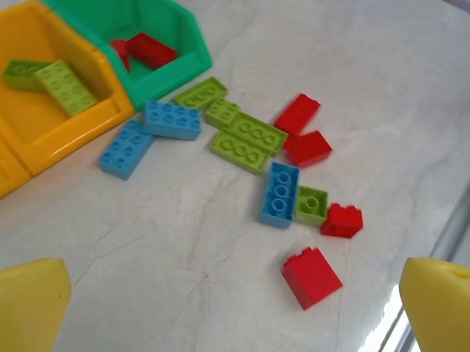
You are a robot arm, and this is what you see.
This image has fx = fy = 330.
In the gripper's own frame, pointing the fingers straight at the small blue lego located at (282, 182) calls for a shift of 0.05 meters right and 0.11 meters down.
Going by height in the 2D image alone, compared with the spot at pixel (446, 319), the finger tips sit higher.
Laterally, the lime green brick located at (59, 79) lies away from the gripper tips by 0.19 meters left.
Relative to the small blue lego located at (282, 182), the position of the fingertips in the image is lower.
